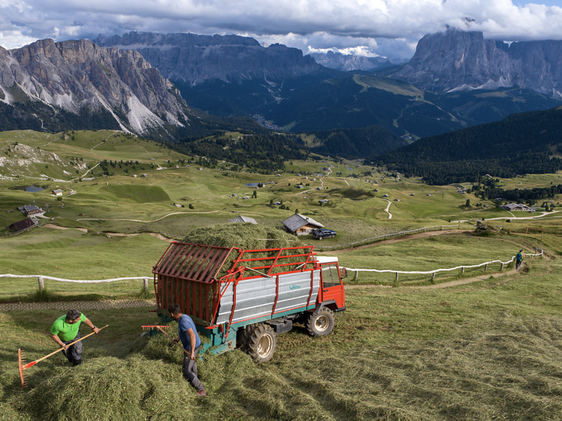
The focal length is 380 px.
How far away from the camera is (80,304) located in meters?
20.5

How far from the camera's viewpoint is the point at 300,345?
1599 cm

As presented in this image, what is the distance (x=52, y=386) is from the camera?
372 inches

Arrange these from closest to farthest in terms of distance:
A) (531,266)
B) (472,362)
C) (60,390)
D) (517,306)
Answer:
(60,390) → (472,362) → (517,306) → (531,266)

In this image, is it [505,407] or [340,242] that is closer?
[505,407]

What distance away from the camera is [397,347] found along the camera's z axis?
1569 centimetres

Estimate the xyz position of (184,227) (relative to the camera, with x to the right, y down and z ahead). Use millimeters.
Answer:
(-19271, 3438, 74749)

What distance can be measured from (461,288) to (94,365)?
2927cm

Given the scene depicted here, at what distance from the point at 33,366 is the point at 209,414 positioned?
235 inches

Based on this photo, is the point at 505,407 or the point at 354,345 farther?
the point at 354,345

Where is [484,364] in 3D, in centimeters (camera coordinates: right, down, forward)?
(715, 540, 1351)

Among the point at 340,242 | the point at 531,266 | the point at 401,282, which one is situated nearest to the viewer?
the point at 401,282

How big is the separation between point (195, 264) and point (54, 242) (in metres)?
48.6

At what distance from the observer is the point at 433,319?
19.9 m

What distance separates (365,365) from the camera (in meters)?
13.4

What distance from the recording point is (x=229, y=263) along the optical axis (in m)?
13.3

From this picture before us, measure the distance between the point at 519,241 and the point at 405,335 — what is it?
4883 cm

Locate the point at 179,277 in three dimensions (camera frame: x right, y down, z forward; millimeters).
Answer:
(-3683, 2456, 13641)

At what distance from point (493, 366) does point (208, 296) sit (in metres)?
10.1

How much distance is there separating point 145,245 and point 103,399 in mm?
47865

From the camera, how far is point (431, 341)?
16.4 m

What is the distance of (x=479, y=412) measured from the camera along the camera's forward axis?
9925 millimetres

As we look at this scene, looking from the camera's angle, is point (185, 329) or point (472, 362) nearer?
point (185, 329)
